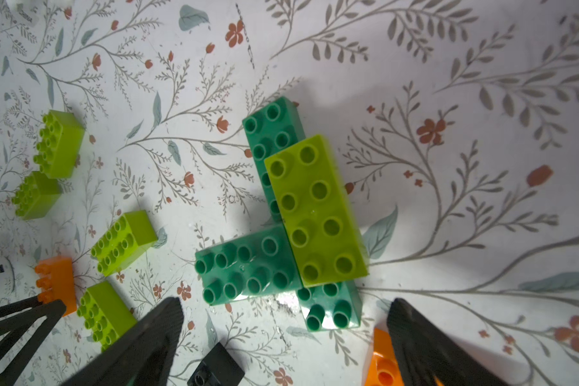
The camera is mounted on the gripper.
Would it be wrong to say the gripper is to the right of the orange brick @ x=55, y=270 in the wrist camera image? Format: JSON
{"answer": "no"}
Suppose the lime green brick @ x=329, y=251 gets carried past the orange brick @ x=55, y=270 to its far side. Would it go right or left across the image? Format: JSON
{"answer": "left"}
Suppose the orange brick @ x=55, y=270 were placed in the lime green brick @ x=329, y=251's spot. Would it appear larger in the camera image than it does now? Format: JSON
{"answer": "yes"}
